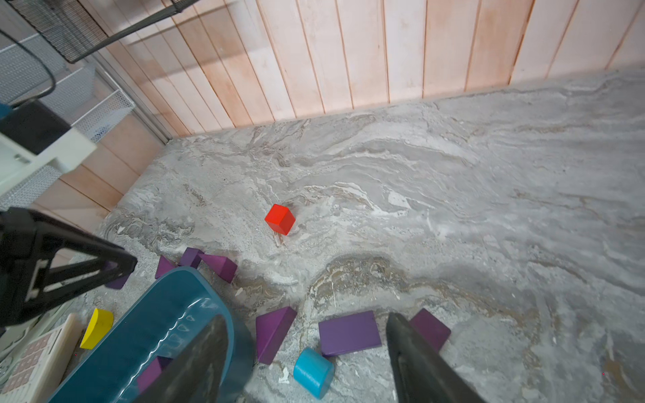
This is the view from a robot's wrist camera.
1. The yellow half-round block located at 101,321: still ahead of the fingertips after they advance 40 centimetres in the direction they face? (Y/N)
N
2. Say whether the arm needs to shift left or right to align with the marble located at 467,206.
right
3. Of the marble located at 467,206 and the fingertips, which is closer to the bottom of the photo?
the fingertips
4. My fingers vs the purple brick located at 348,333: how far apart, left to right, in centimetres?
3.9 centimetres to the right
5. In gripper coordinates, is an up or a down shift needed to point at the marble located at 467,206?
down
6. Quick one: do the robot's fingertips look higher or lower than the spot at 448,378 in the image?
higher
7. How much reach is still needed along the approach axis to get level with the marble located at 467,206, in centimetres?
18.6 centimetres
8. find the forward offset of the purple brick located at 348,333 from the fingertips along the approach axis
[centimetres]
8.7 centimetres
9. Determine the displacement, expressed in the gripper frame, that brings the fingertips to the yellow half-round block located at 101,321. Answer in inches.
12.9 inches to the left, 9.1 inches down, 6.7 inches forward
